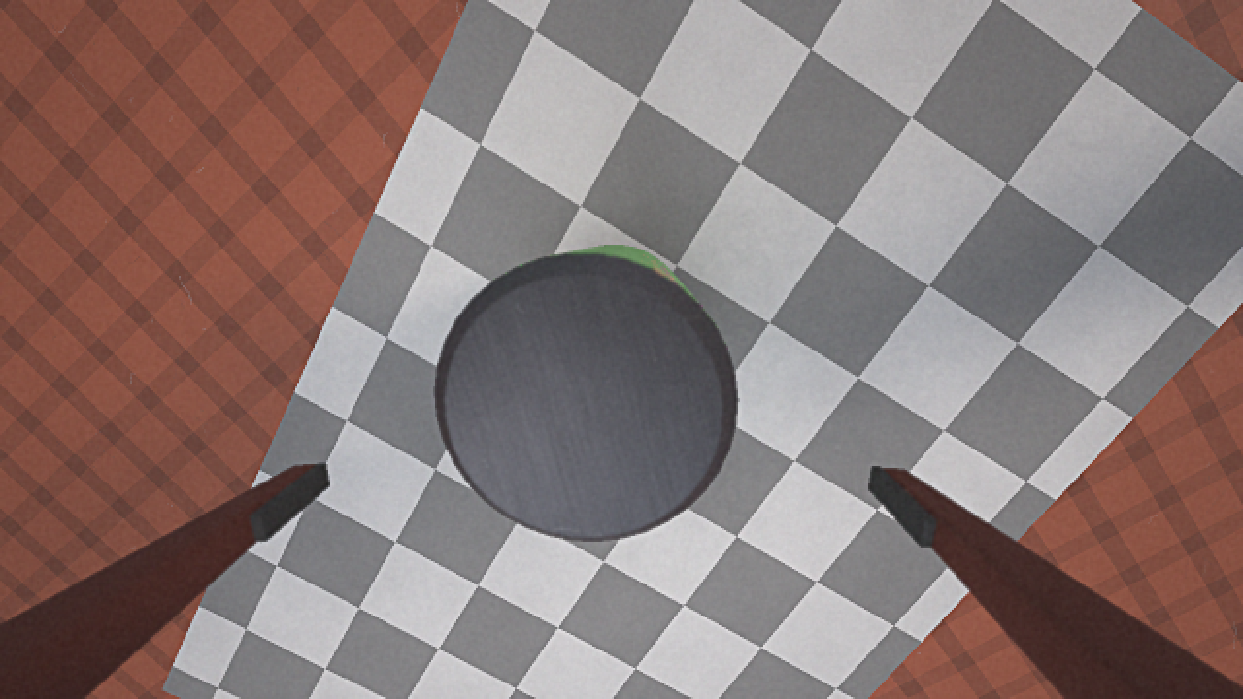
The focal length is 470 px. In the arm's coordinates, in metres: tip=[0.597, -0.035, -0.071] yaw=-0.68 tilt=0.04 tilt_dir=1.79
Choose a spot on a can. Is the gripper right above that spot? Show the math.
Can: pixel (587, 395)
Where the gripper would land: (599, 464)
Gap right in the image: about -0.002 m
Gap up in the image: about 0.015 m
Image right, in the arm's axes = (cos(yaw), sin(yaw)) = (cos(-0.68), sin(-0.68)) = (0.778, -0.629)
Image up, in the arm's axes = (-sin(yaw), cos(yaw)) = (0.629, 0.778)
Move = gap right * image right + gap up * image up = -0.002 * (0.778, -0.629) + 0.015 * (0.629, 0.778) = (0.008, 0.013) m
Goal = tip + move = (0.597, -0.035) + (0.008, 0.013) = (0.605, -0.022) m
Distance to move = sqrt(0.008^2 + 0.013^2) = 0.015 m
Lined up (within 0.02 m)? 0.015 < 0.02, so yes
